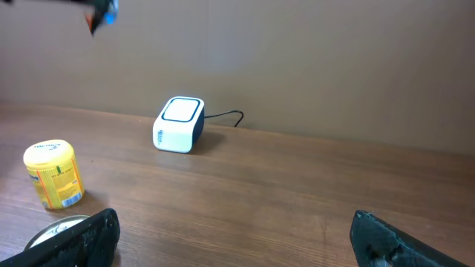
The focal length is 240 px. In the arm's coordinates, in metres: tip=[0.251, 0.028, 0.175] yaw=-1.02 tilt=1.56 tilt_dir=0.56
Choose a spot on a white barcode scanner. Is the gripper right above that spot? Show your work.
White barcode scanner: at (179, 124)
Going straight down, the gripper lands: below the picture
Error right in the picture ~ -0.116 m
Error up in the picture ~ 0.393 m
Picture right, in the arm's axes = (cos(yaw), sin(yaw)) = (cos(-1.02), sin(-1.02)) = (0.523, -0.852)
Picture up, in the arm's axes = (-sin(yaw), cos(yaw)) = (0.852, 0.523)
Move = error right * picture right + error up * picture up = -0.116 * (0.523, -0.852) + 0.393 * (0.852, 0.523) = (0.274, 0.304) m
Target = tip + move = (0.251, 0.028) + (0.274, 0.304) = (0.525, 0.332) m
Length of the move = sqrt(0.274**2 + 0.304**2) = 0.409 m
Lined up (within 0.02 m)? 0.409 >= 0.02, so no
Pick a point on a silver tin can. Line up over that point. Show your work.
Silver tin can: at (48, 230)
Going straight down, the gripper lands: below the picture
Error right in the picture ~ -0.213 m
Error up in the picture ~ 0.131 m
Picture right, in the arm's axes = (cos(yaw), sin(yaw)) = (cos(-1.02), sin(-1.02)) = (0.523, -0.852)
Picture up, in the arm's axes = (-sin(yaw), cos(yaw)) = (0.852, 0.523)
Move = error right * picture right + error up * picture up = -0.213 * (0.523, -0.852) + 0.131 * (0.852, 0.523) = (0.000, 0.250) m
Target = tip + move = (0.251, 0.028) + (0.000, 0.250) = (0.251, 0.278) m
Length of the move = sqrt(0.000**2 + 0.250**2) = 0.250 m
Lined up before moving (within 0.02 m)? 0.250 >= 0.02, so no
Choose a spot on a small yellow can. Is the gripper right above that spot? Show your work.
Small yellow can: at (48, 156)
Going straight down, the gripper lands: below the picture
Error right in the picture ~ -0.254 m
Error up in the picture ~ 0.208 m
Picture right, in the arm's axes = (cos(yaw), sin(yaw)) = (cos(-1.02), sin(-1.02)) = (0.523, -0.852)
Picture up, in the arm's axes = (-sin(yaw), cos(yaw)) = (0.852, 0.523)
Move = error right * picture right + error up * picture up = -0.254 * (0.523, -0.852) + 0.208 * (0.852, 0.523) = (0.044, 0.325) m
Target = tip + move = (0.251, 0.028) + (0.044, 0.325) = (0.295, 0.353) m
Length of the move = sqrt(0.044**2 + 0.325**2) = 0.328 m
Lined up (within 0.02 m)? 0.328 >= 0.02, so no
